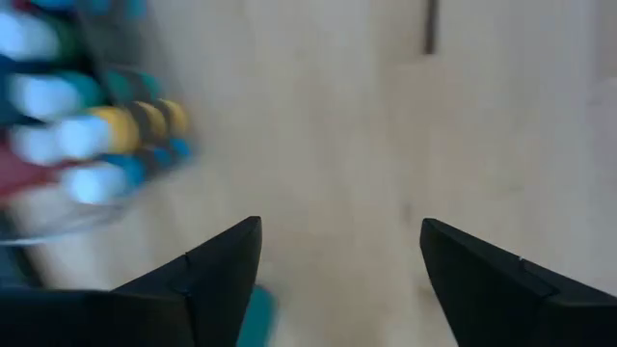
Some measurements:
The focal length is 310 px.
How far are you from the white cap at [93, 182]? Measure from the fingertips.
=> 19.5 centimetres
